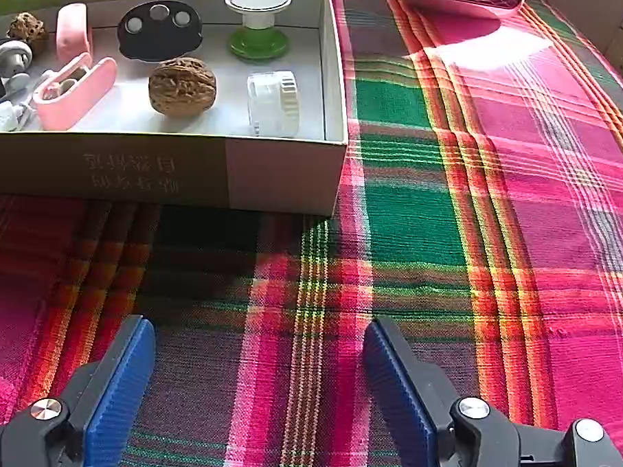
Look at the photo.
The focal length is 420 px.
Prompt: Does the walnut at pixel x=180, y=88 fall inside the right half of the frame? Format: JSON
Response: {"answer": "no"}

Prompt: Within the frame, could more equal-width items be lined up side by side to the left of the walnut than to its right? Format: JSON
Response: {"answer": "no"}

